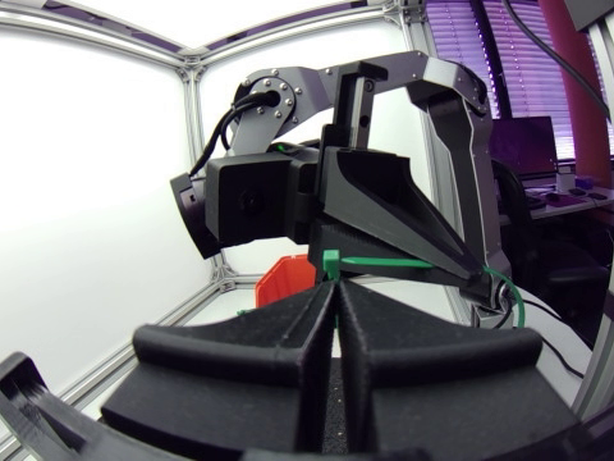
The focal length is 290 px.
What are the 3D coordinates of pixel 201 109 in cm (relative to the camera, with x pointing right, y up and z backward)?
(-36.4, 39.6, -87.0)

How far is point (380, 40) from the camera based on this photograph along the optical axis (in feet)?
2.206

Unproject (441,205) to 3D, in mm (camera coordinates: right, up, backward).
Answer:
(356, 63, -706)

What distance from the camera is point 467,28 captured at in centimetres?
183.5

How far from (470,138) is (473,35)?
8.475ft

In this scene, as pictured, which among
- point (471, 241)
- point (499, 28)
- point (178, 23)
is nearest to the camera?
point (471, 241)

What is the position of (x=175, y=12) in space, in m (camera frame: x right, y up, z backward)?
(-0.344, 0.524, -0.512)

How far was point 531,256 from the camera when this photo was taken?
78.2 centimetres

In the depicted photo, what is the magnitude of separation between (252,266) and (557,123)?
2862 millimetres

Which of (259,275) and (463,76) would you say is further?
(259,275)

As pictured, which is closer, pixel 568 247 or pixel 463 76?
pixel 463 76

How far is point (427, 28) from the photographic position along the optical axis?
0.594 meters

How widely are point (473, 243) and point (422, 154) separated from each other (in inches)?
18.53

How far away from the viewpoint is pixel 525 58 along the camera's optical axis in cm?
174.3

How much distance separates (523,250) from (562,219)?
2.558 feet

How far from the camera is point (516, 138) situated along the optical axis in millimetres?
1402

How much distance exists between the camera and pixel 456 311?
1.699ft

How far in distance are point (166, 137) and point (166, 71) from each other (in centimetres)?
22.8

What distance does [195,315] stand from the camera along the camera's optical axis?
778mm

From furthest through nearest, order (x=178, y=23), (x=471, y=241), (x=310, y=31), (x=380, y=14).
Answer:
(x=310, y=31), (x=380, y=14), (x=178, y=23), (x=471, y=241)

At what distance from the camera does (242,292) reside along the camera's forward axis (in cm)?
91.1

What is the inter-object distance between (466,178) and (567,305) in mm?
896

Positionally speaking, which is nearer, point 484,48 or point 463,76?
point 463,76
